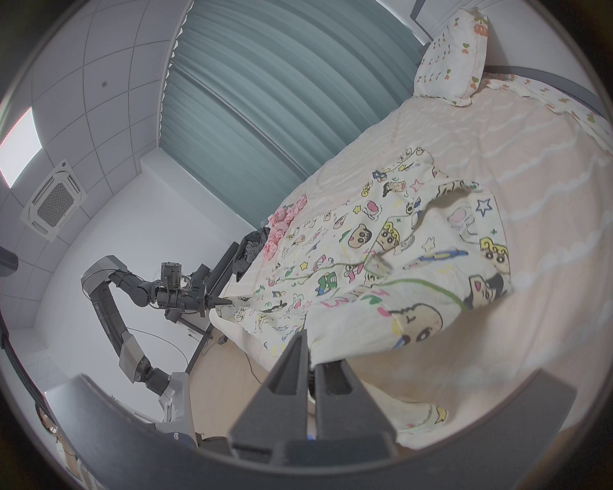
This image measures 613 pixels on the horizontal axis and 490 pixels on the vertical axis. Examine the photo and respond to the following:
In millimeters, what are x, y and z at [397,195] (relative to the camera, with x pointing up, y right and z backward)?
(98, 178, -289)

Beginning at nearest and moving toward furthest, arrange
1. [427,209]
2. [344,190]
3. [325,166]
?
[427,209] < [344,190] < [325,166]

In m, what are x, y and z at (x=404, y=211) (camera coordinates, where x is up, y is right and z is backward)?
(0.057, 0.166, -0.252)

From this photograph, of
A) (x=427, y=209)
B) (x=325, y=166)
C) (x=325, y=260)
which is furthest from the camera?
(x=325, y=166)

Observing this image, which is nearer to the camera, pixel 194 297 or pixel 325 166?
pixel 194 297

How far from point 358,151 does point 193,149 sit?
258.1 centimetres

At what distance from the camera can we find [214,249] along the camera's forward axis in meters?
2.600

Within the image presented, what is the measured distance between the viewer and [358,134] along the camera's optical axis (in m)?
1.303

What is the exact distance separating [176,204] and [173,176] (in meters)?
0.531

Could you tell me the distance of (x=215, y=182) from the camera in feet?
8.008

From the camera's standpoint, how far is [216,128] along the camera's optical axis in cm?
167.9

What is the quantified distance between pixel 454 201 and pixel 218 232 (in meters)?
3.044

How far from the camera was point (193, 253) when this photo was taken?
2413 mm

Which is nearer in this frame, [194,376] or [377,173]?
[377,173]

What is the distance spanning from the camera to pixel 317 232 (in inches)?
19.73

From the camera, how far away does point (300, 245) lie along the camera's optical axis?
539 mm

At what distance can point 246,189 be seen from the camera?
2.338 metres

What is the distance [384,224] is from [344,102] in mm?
1490

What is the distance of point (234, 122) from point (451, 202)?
2205mm

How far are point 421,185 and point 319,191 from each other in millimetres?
640

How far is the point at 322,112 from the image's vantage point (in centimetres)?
125.5

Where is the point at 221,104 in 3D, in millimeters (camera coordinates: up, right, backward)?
(1631, -987, -1413)

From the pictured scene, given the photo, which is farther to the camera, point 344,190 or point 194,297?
point 344,190
